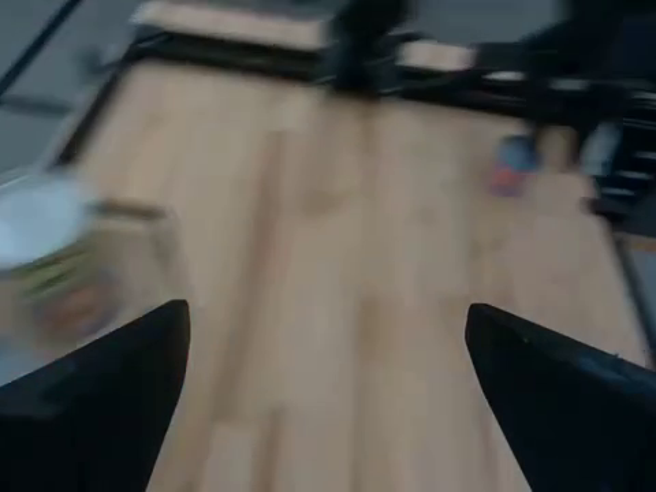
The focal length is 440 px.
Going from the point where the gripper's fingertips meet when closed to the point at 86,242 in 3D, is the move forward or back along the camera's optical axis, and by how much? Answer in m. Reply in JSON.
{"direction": "forward", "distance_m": 0.123}

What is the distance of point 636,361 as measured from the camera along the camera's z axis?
1.720 feet

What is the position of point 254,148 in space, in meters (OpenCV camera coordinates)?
(-0.104, -0.137, 0.619)

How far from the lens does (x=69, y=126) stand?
22.54 inches

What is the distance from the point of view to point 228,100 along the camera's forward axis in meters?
0.67

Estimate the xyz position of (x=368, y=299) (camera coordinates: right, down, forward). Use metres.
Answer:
(0.045, 0.062, 0.509)

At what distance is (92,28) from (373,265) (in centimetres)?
231.9

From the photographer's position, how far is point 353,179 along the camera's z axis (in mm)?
614

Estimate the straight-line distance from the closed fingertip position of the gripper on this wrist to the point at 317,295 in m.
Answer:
0.39

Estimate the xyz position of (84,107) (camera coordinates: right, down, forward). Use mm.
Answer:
(-341, -194, 595)

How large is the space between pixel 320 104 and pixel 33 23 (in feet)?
7.36

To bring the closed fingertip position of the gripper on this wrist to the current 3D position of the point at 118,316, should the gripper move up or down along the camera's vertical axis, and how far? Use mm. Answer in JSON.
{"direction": "down", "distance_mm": 29}

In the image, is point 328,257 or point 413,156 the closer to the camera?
point 328,257

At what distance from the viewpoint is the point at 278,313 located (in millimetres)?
480

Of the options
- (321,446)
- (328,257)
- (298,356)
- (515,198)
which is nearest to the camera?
(321,446)

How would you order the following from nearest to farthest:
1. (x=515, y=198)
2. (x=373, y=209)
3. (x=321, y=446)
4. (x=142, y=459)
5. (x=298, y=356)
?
(x=142, y=459) → (x=321, y=446) → (x=298, y=356) → (x=373, y=209) → (x=515, y=198)

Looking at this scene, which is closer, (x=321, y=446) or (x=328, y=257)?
(x=321, y=446)

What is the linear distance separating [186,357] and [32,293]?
0.19 m

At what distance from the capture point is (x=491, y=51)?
27.86 inches

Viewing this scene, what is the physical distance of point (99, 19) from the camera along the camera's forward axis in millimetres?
2183

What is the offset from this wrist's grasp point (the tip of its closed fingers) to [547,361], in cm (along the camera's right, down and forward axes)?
(3.7, 0.1, -2.8)

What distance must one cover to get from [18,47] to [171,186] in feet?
6.94

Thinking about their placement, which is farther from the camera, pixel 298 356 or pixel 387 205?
pixel 387 205

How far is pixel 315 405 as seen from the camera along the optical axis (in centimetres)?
43.1

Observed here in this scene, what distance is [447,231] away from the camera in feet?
1.93

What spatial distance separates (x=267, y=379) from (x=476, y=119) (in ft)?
1.78

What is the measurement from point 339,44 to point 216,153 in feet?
0.89
